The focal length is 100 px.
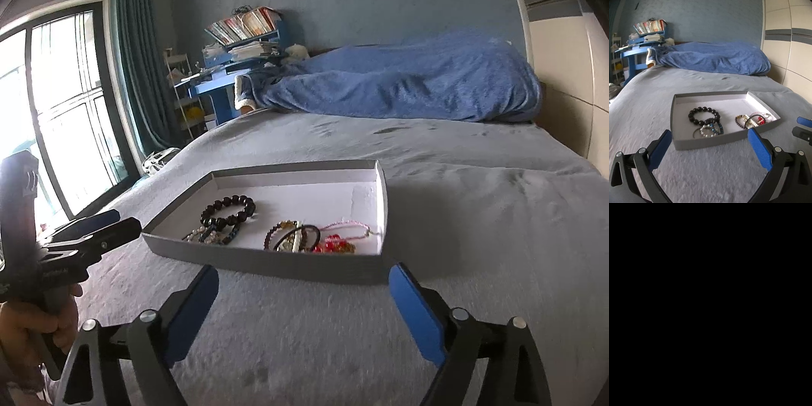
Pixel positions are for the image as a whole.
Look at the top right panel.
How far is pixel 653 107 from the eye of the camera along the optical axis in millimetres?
282

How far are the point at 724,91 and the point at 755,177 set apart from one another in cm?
29.3

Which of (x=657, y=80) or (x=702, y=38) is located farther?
(x=702, y=38)

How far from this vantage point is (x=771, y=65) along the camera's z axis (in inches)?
58.40

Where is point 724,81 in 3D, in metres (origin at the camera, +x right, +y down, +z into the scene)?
(0.088, -0.125, 0.594)

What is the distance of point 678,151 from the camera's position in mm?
164

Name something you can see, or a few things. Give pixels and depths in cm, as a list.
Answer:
- grey bed cover (632,118): 21.4 cm

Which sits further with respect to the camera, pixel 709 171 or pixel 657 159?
pixel 709 171

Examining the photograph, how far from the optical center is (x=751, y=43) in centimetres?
161.2

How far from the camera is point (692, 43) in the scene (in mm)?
1068

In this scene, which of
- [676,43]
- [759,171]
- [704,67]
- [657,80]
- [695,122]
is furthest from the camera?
[676,43]

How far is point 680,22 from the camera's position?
1.226m

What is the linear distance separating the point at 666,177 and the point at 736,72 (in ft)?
3.249

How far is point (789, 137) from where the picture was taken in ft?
0.666

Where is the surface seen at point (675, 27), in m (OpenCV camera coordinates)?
(-0.612, -1.330, 1.256)

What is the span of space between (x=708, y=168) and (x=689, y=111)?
0.595 feet

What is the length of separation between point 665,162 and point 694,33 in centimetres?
183.3

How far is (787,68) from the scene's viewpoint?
111.1 cm
